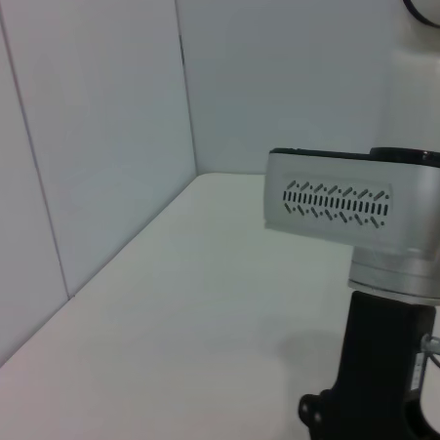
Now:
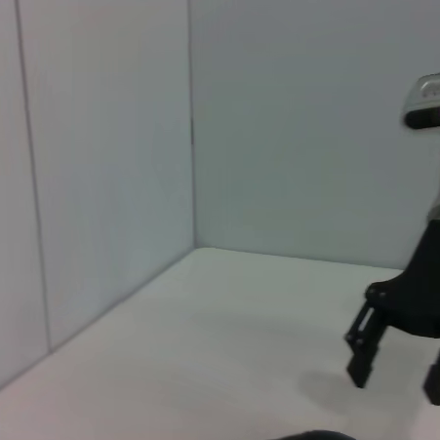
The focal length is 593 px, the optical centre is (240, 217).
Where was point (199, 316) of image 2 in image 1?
[212, 247]
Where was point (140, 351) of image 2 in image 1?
[157, 289]
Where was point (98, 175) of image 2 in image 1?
[91, 111]
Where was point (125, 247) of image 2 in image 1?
[128, 183]
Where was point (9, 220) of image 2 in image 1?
[7, 171]
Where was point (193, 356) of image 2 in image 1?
[212, 289]
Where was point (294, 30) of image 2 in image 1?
out of view
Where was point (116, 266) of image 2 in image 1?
[122, 204]
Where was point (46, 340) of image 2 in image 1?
[61, 286]
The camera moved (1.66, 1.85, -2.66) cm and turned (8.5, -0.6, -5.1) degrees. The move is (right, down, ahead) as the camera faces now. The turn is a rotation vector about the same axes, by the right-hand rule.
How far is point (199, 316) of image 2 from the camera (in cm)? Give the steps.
In image 1: (212, 247)
Lens distortion: small
Without the rotation = (212, 247) rotated by (-8.5, 0.6, 5.1) degrees = (211, 334)
Parallax in y = 334 - 316 = 18 px
Pixels from centre = 334 - 217 = 117 px
Depth = (focal length * move down - pixels from centre * move ahead) / parallax = (593 * 1.85 - 117 * (-2.66)) / 18 = (1097.05 - (-311.22)) / 18 = 1408.27 / 18 = 78.2 cm
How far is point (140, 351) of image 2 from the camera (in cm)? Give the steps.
In image 1: (157, 289)
Lens distortion: small
Without the rotation = (157, 289) rotated by (-8.5, 0.6, 5.1) degrees = (151, 373)
Parallax in y = 373 - 351 = 22 px
Pixels from centre = 373 - 217 = 156 px
Depth = (focal length * move down - pixels from centre * move ahead) / parallax = (593 * 1.85 - 156 * (-2.66)) / 22 = (1097.05 - (-414.96)) / 22 = 1512.01 / 22 = 68.7 cm
